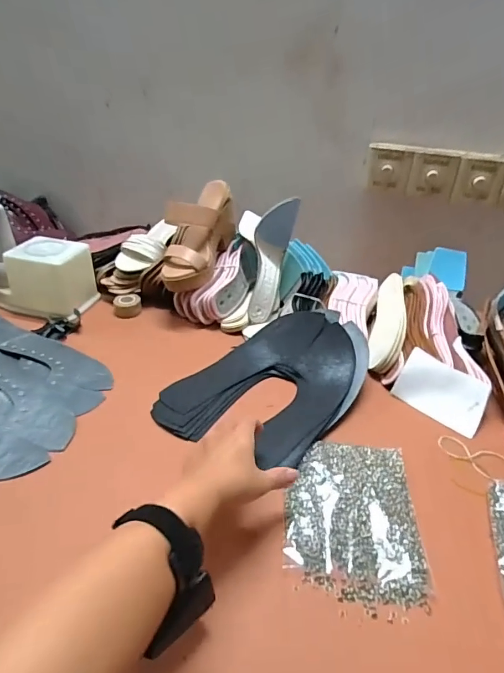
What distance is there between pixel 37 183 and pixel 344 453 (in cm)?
106.0

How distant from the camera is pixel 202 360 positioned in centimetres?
69.1

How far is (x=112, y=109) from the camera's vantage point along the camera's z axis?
3.450ft

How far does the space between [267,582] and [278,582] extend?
0.43 inches

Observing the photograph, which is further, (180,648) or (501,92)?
(501,92)

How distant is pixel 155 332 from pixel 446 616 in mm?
559

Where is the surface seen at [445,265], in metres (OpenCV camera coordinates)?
(0.372, -0.136, 0.839)

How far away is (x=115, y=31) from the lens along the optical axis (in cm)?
100.3

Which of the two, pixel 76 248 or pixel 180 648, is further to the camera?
pixel 76 248

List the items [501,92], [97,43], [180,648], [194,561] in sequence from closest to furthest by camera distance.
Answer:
[194,561], [180,648], [501,92], [97,43]

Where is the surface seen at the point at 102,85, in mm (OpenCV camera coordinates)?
(-354, -594, 1033)

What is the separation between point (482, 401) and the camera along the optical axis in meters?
0.61

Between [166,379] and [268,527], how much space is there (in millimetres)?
273

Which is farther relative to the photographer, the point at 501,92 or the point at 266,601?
the point at 501,92

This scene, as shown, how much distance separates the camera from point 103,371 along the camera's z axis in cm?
65.1

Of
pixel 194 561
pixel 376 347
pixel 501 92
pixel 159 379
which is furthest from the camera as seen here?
pixel 501 92

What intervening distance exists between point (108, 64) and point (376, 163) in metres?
0.68

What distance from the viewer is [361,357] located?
648 millimetres

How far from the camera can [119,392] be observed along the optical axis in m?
0.62

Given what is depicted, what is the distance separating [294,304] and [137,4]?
2.703ft

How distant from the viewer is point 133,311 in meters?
0.79

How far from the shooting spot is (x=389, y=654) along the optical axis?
1.251 ft

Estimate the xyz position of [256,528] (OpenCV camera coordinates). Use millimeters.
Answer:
(4, 199, 453)
